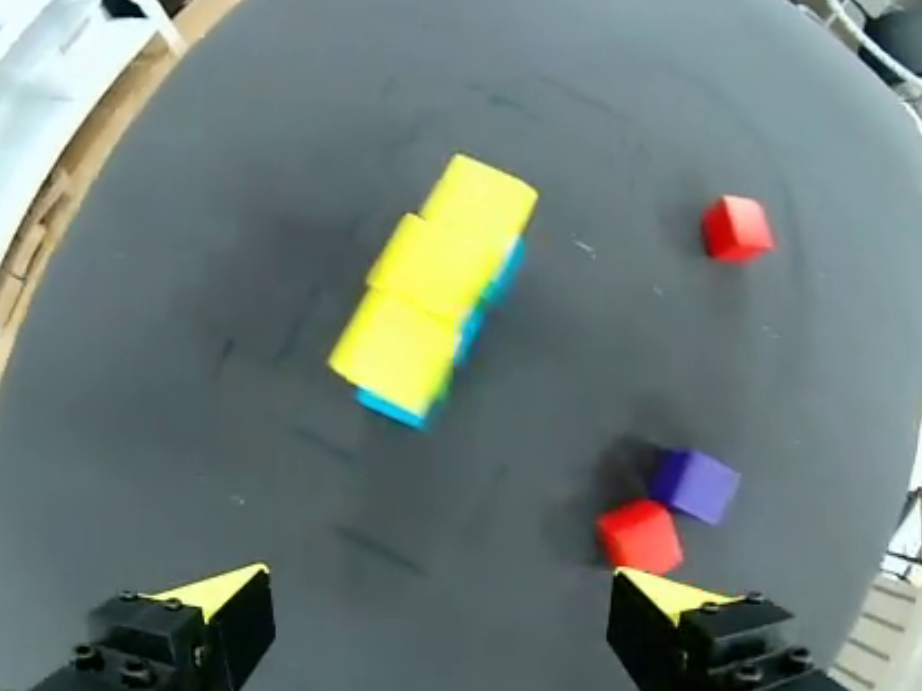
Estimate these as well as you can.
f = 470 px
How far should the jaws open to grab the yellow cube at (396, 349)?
About 3.6 cm.
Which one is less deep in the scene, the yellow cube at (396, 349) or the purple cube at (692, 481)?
The yellow cube.
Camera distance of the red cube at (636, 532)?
About 20.4 cm.
